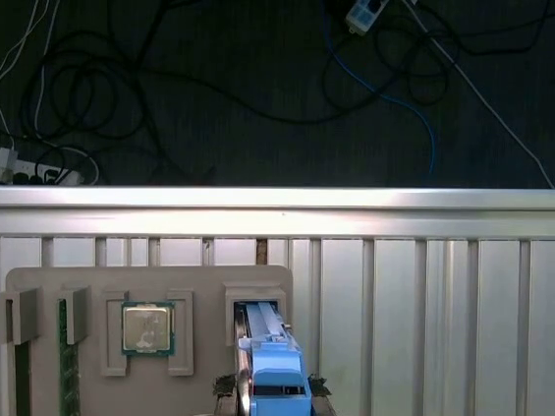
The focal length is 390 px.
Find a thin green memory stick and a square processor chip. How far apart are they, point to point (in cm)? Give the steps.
Thin green memory stick: pixel (70, 374), depth ≈ 26.3 cm
Square processor chip: pixel (147, 327), depth ≈ 26.6 cm
Gap across the image ≈ 6.1 cm
Depth gap = 26.6 − 26.3 = 0.3 cm
Straight-line distance = √(gap across the image² + depth gap²) = √(6.1² + 0.3²) = 6.1 cm
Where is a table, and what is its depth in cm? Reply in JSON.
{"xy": [417, 326], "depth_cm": 28.9}
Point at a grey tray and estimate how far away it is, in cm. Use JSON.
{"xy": [202, 285], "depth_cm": 27.9}
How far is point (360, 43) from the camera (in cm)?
108.9
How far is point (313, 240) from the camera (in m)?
0.288
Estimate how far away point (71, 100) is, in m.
1.092
